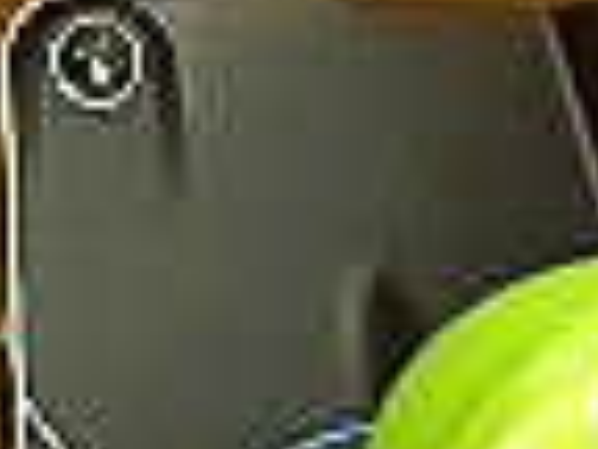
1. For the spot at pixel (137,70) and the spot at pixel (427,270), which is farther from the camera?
the spot at pixel (427,270)
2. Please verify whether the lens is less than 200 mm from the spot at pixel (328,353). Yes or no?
no
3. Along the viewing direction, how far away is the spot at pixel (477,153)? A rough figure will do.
about 552 mm
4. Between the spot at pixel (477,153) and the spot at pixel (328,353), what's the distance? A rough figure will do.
about 200 mm
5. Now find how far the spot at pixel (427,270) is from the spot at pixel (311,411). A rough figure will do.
about 137 mm
